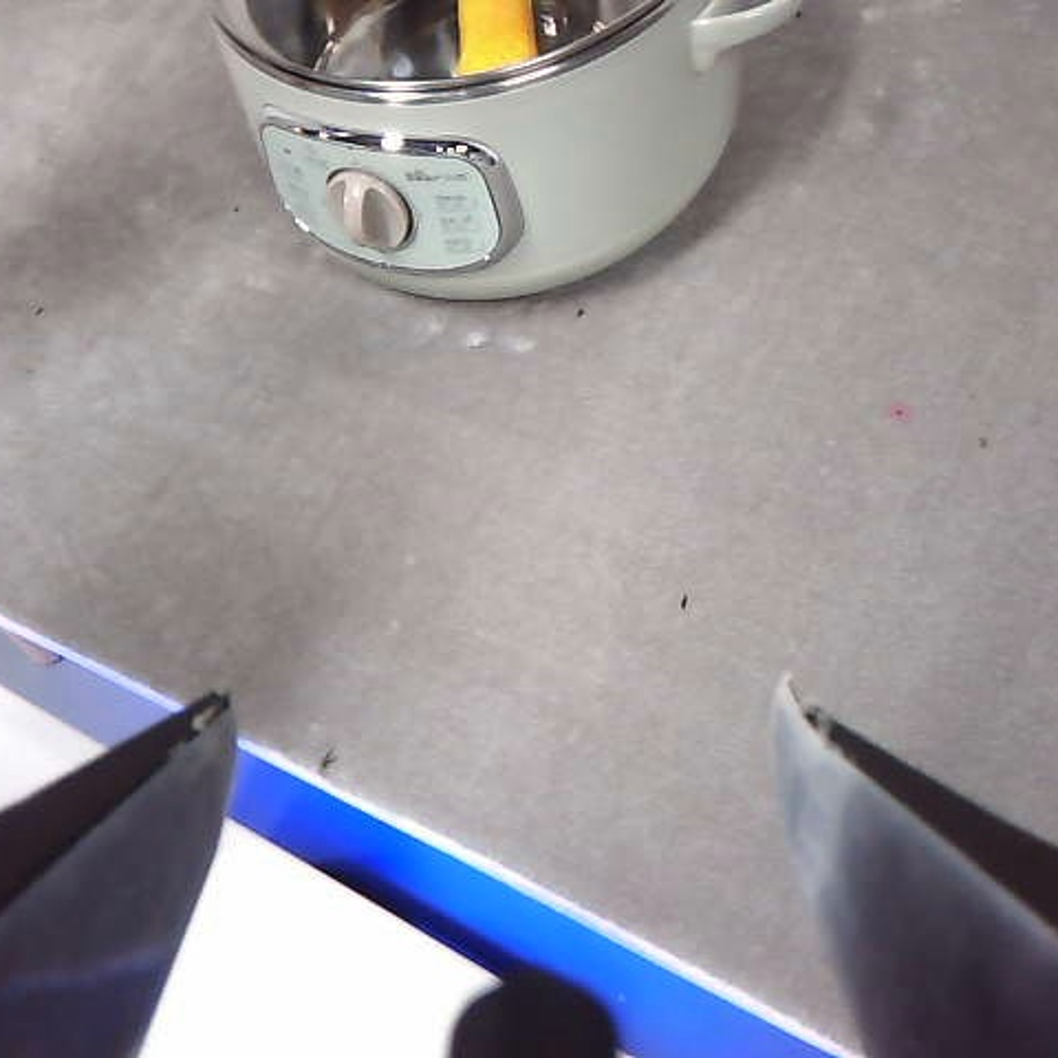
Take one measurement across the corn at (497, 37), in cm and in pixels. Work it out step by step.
Actual size ≈ 3.9 cm
Endpoints: (459, 37), (536, 37)
Size in pixels = 536 − 459 = 77 px
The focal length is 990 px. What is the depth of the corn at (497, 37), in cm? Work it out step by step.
Distance from the camera = focal length × actual size ÷ size in pixels = 990 × 3.9 ÷ 77 = 50.1 cm
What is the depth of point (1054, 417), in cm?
42.8
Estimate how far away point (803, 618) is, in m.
0.404
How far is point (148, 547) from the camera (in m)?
0.468
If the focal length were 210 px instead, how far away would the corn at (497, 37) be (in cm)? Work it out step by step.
Distance from the camera = focal length × actual size ÷ size in pixels = 210 × 3.9 ÷ 77 = 10.6 cm
